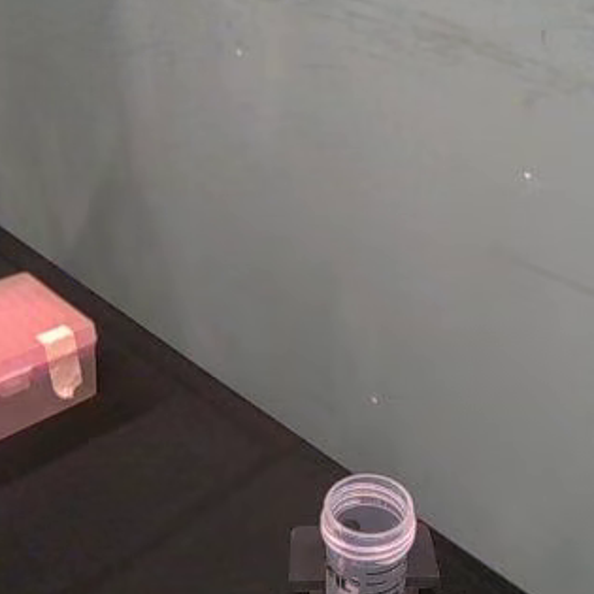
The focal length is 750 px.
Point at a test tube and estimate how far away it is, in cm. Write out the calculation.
Location: (370, 523)
Opposite edges: (327, 587), (402, 587)
Span in the image = 402 - 327 = 75 px
True span ~ 1.4 cm
Depth = focal length * true span / span in the image = 750 * 1.4 / 75 = 14.0 cm
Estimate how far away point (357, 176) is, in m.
0.814
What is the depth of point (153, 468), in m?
0.422
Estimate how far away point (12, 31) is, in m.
1.195
